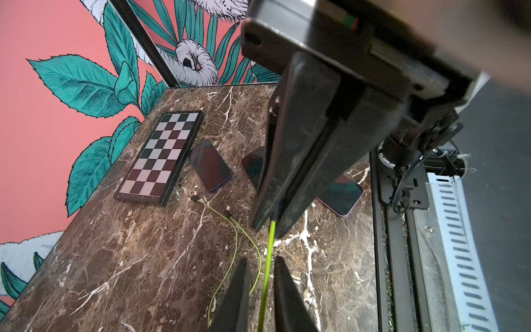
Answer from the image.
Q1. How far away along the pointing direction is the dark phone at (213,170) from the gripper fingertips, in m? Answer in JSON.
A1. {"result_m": 0.342}

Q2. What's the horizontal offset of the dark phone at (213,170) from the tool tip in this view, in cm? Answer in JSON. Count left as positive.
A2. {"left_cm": 11.9}

